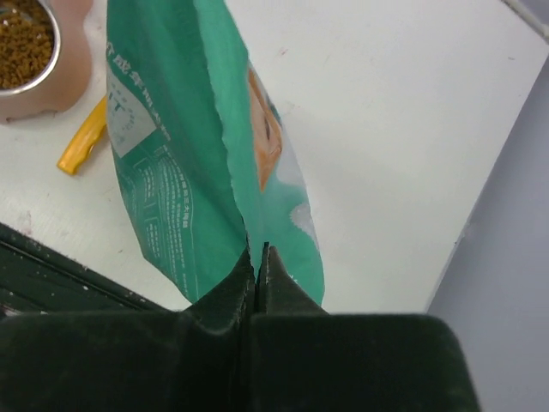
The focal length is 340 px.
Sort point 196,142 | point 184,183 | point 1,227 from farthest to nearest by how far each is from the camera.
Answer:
point 1,227 → point 184,183 → point 196,142

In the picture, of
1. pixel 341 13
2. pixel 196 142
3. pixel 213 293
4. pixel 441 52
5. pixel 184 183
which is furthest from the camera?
pixel 441 52

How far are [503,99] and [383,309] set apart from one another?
1.362 ft

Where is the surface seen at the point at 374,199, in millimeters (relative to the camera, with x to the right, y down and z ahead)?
(148, -13, 513)

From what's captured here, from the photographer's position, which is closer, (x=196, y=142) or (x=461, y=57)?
(x=196, y=142)

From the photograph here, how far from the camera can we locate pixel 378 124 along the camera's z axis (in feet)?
1.691

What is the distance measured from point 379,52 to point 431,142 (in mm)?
163

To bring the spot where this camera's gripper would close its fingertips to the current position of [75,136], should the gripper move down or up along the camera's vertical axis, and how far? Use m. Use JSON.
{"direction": "up", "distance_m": 0.103}

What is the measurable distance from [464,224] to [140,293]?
20.07 inches

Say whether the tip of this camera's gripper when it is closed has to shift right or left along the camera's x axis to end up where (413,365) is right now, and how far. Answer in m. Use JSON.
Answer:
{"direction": "right", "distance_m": 0.019}

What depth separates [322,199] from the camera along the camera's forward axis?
0.492 meters

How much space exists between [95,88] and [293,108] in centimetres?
26.0

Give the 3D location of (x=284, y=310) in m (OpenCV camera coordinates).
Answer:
(0.002, 0.024, 0.079)

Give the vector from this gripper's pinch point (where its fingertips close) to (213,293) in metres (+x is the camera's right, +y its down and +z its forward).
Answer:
(-0.011, 0.004, -0.058)

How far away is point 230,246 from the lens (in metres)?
0.165

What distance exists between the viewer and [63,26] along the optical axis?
14.59 inches

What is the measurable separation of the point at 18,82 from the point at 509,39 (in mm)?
740

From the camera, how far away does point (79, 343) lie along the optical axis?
3.2 centimetres

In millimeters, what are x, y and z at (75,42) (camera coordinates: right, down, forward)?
(-235, -194, 390)

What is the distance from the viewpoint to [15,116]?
0.382m

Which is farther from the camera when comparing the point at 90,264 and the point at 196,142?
the point at 90,264

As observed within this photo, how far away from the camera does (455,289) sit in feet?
1.803

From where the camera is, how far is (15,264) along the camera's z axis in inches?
15.65

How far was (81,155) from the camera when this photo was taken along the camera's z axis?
0.395m

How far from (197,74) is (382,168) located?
0.434 m

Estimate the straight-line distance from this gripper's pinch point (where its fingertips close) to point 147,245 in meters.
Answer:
0.113

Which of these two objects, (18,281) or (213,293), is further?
(18,281)
